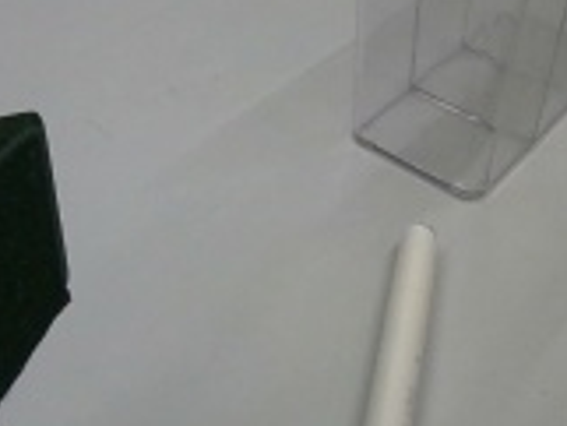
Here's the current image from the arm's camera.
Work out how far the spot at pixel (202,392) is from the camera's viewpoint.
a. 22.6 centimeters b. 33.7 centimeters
a
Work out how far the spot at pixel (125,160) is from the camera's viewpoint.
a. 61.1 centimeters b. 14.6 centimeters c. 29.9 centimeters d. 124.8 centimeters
c
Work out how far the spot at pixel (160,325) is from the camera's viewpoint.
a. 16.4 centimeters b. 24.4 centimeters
b
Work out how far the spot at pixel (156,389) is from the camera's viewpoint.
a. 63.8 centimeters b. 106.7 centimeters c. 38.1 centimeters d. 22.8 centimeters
d
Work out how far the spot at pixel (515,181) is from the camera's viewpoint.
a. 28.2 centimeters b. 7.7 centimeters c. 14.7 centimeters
a
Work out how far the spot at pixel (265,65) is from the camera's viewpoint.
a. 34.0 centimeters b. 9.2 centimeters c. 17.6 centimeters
a
